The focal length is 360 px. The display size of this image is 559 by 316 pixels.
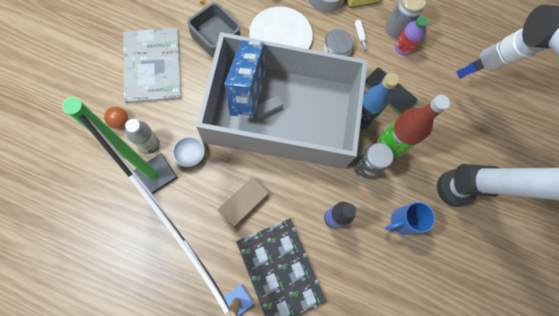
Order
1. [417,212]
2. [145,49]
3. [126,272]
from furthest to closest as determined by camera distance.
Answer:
[145,49] > [417,212] > [126,272]

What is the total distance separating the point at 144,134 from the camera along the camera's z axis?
832mm

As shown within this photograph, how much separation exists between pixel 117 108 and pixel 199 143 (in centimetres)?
22.1

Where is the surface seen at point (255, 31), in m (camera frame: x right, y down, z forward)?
(-0.070, -0.367, 1.035)

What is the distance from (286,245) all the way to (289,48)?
1.615ft

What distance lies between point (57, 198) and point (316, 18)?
0.864 metres

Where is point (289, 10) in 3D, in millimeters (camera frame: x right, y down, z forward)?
(30, -437, 1060)

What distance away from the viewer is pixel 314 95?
1002 mm

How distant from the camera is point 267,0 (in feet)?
3.550

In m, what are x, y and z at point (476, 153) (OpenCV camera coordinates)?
(0.547, -0.014, 0.991)

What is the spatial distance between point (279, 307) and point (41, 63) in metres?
0.900

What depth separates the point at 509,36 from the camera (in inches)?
29.40

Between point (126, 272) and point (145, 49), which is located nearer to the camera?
point (126, 272)

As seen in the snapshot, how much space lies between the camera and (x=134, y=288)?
32.89 inches

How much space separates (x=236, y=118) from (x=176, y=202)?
0.883ft

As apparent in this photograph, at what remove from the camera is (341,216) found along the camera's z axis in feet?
2.581

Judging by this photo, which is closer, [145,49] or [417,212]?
[417,212]

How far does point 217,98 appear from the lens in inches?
38.15

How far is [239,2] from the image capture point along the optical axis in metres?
1.073

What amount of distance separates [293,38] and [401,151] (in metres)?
0.457

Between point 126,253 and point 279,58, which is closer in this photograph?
point 126,253

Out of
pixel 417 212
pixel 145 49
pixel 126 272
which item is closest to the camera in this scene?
pixel 126 272

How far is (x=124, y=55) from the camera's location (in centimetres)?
98.6
